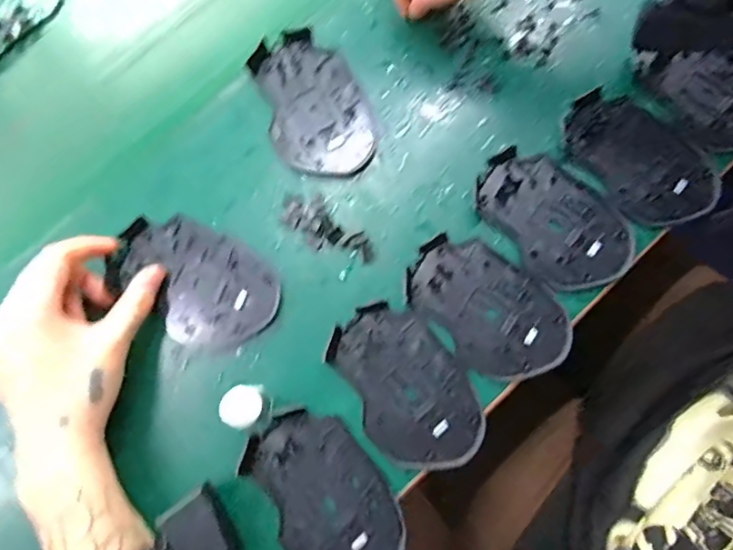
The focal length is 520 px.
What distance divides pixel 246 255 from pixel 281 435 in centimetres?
12.5

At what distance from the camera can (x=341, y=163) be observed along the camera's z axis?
1.254ft

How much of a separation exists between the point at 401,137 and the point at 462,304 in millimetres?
131

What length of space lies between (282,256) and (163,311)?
9.0 cm

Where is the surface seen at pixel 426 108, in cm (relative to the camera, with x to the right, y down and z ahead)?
(4.5, -12.4, 39.2)

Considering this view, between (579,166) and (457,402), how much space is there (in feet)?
0.624

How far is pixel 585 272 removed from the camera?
1.187ft

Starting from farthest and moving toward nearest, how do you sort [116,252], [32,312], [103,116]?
[103,116], [116,252], [32,312]

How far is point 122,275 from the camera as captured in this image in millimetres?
358

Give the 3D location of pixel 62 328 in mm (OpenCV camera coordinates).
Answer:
(-184, 32, 315)

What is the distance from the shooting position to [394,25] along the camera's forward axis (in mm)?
406

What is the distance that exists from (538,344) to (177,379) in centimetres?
24.3

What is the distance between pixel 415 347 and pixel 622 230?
6.57 inches

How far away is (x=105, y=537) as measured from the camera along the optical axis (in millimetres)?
281

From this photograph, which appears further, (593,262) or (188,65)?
(188,65)

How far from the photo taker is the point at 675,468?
36.0cm

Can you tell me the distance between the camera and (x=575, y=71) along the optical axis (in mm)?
399

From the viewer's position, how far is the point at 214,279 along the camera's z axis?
36.4 centimetres

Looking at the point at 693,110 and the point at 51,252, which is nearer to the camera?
the point at 51,252

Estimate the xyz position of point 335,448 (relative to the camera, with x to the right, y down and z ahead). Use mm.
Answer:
(-20, 114, 340)

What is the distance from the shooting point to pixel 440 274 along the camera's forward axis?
1.181 ft

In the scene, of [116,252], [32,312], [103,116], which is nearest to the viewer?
[32,312]

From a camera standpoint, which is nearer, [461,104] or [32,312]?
[32,312]
